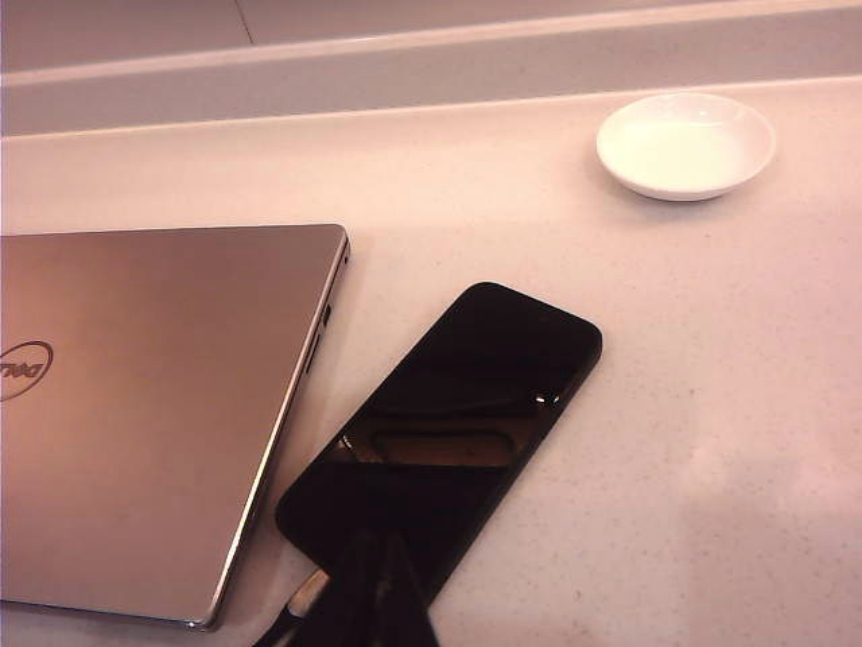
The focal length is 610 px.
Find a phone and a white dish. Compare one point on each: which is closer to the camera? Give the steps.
Phone: pixel (428, 454), depth ~ 27.2 cm
White dish: pixel (687, 144), depth ~ 39.8 cm
Comparison: 27.2 < 39.8
Closer: phone
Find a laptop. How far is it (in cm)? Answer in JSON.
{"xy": [159, 349], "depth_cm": 32.6}
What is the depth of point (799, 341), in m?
0.294
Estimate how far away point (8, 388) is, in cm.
32.5
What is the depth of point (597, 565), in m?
0.241
